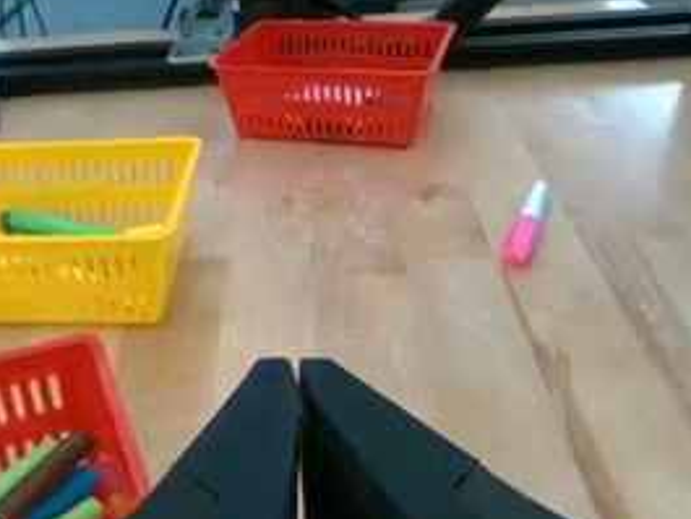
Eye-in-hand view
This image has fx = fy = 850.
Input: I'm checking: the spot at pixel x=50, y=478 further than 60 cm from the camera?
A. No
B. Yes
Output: A
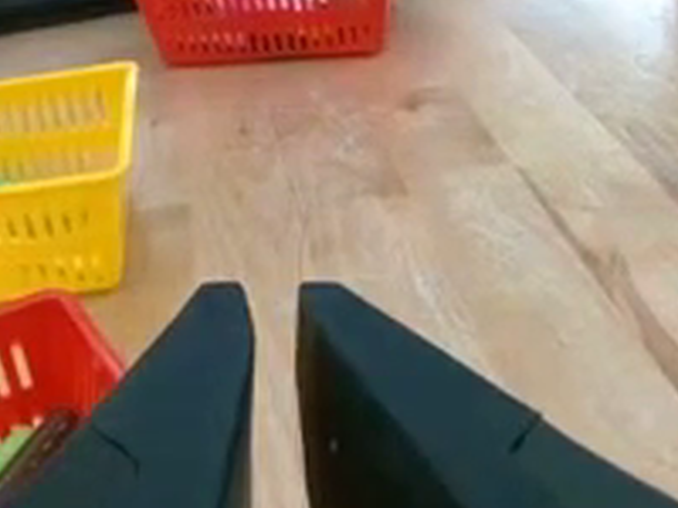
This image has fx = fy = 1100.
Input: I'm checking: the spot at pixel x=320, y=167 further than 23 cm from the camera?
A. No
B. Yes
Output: B
